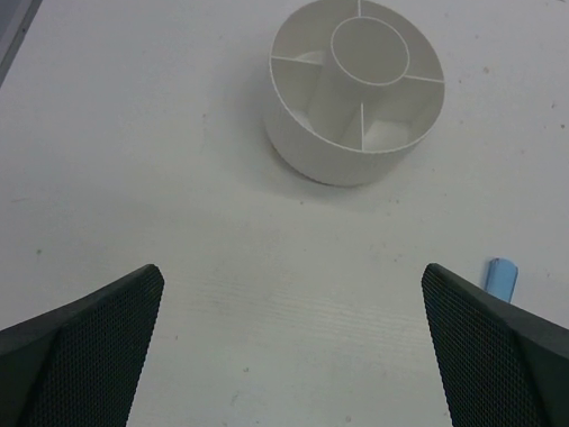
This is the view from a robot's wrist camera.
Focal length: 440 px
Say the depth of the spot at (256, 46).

It's 458mm away.

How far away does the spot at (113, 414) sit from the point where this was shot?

About 113mm.

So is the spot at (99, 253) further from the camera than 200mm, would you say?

yes

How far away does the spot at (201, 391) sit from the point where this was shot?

About 345mm.

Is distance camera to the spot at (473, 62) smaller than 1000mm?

yes

